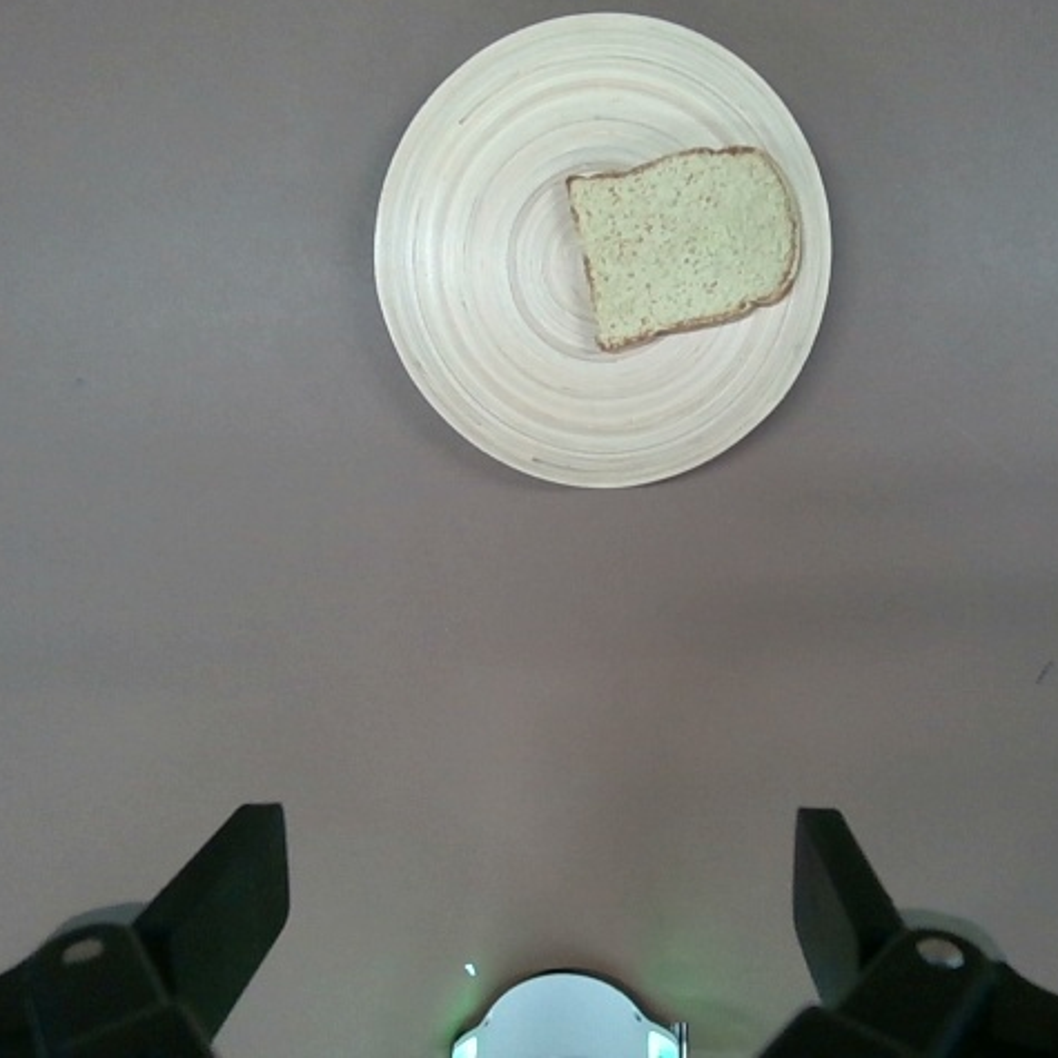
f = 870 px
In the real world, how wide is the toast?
Maybe 147 mm.
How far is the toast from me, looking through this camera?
I'd say 579 mm.
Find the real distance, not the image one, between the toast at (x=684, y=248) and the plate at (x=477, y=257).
Just about 143 mm.
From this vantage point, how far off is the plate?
It's about 597 mm away.
